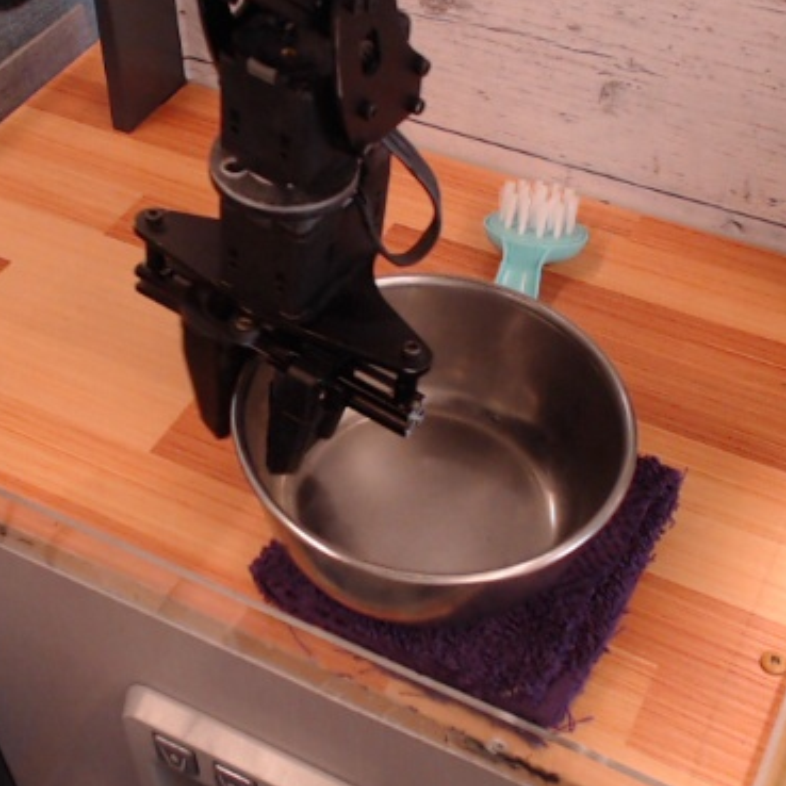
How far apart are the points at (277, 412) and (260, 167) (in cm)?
8.4
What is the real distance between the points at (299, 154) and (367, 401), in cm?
8.4
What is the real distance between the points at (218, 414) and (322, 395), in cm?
5.1
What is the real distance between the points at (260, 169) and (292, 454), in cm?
10.1
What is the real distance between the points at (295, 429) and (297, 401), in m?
0.013
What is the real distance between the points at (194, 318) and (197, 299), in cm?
0.7
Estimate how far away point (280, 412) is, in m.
0.390
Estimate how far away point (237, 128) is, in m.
0.334
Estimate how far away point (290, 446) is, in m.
0.398
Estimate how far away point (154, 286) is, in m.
0.406
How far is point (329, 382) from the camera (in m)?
0.381
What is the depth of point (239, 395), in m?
0.424
